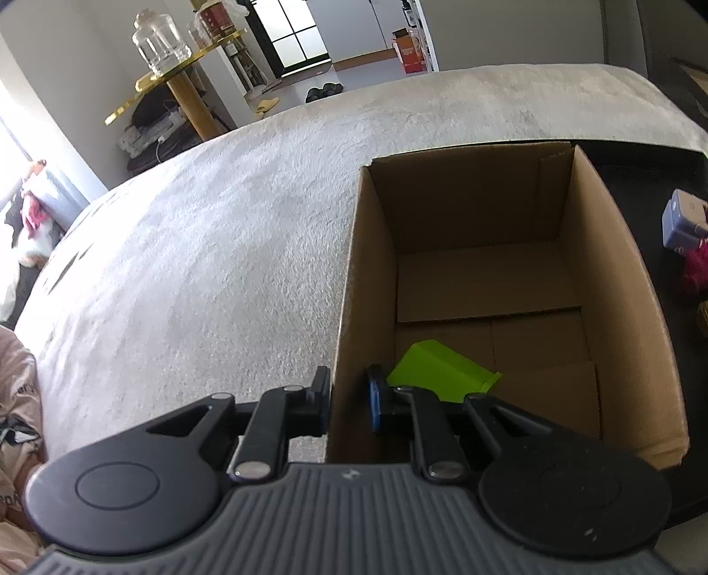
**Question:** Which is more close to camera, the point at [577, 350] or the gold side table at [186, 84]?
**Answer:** The point at [577, 350]

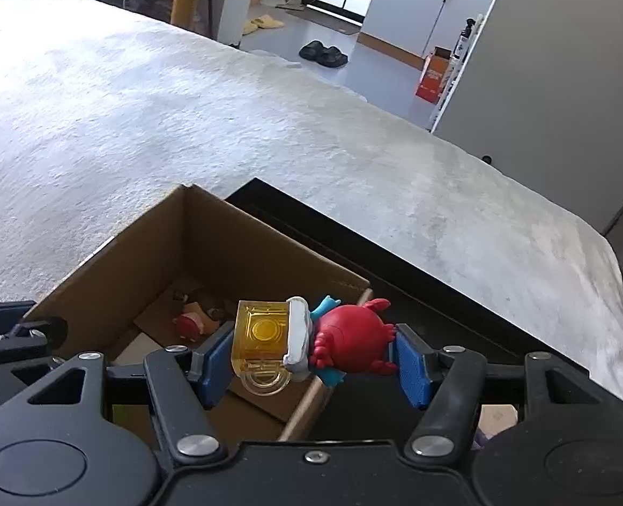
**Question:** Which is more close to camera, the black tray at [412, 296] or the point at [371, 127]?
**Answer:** The black tray at [412, 296]

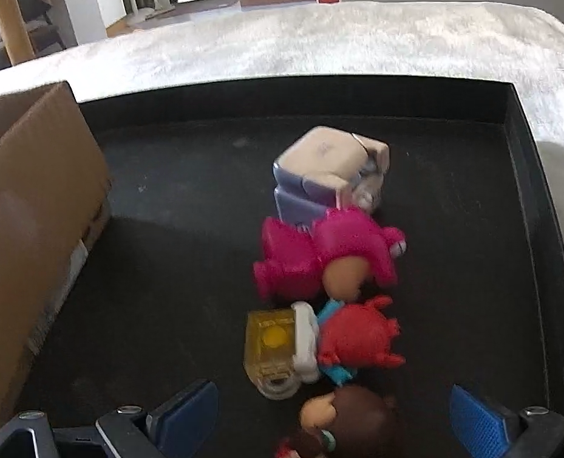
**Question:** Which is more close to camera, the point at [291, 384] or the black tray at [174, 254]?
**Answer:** The point at [291, 384]

